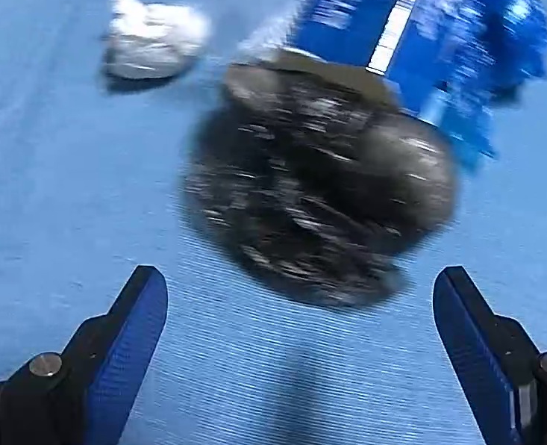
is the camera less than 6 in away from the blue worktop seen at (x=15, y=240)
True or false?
False.

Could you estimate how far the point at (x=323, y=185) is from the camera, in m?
0.186 m.

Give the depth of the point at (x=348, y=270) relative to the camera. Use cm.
19.3 cm.

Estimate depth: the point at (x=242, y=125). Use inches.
7.7 in.

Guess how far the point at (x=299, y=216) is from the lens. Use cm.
17.4 cm.

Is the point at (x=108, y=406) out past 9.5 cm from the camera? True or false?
False.

